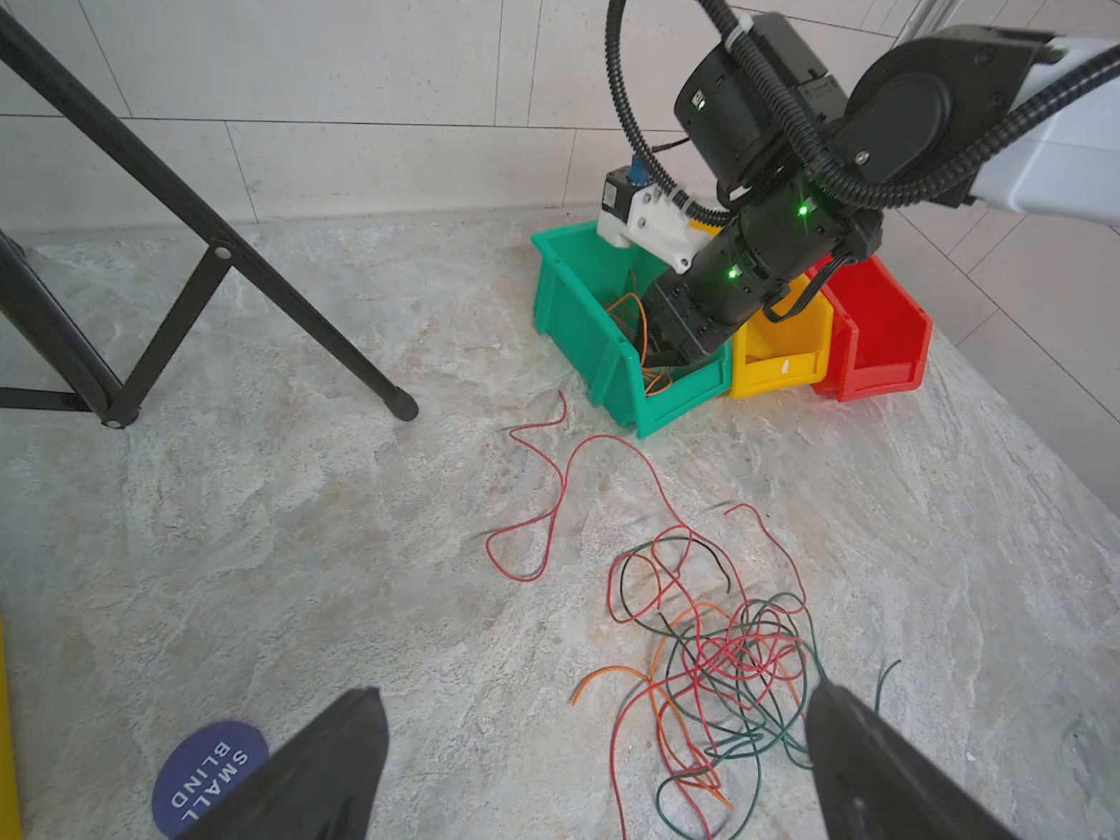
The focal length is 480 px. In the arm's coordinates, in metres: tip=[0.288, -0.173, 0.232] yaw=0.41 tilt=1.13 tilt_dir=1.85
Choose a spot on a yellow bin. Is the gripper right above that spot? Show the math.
Yellow bin: pixel (773, 367)
Going straight down, the gripper lands at: (498, 777)
Error right in the image ≈ 0.215 m
Error up in the image ≈ 0.300 m
Image right, in the arm's axes = (cos(yaw), sin(yaw)) = (cos(0.41), sin(0.41)) = (0.917, 0.399)
Image up, in the arm's axes = (-sin(yaw), cos(yaw)) = (-0.399, 0.917)
Move = error right × image right + error up × image up = 0.215 × (0.917, 0.399) + 0.300 × (-0.399, 0.917) = (0.077, 0.361) m
Target = tip + move = (0.288, -0.173) + (0.077, 0.361) = (0.365, 0.188) m
Length of the move = √(0.077² + 0.361²) = 0.369 m
Lined up (within 0.02 m)? 0.369 ≥ 0.02, so no
